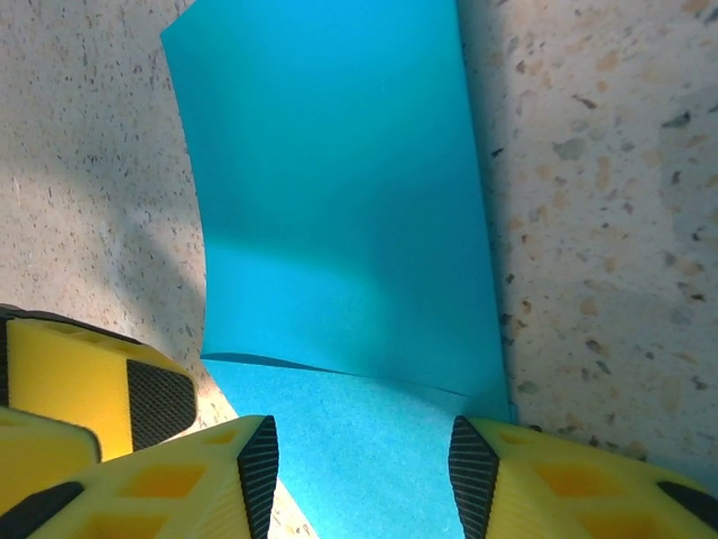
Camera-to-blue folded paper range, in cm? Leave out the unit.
10.4

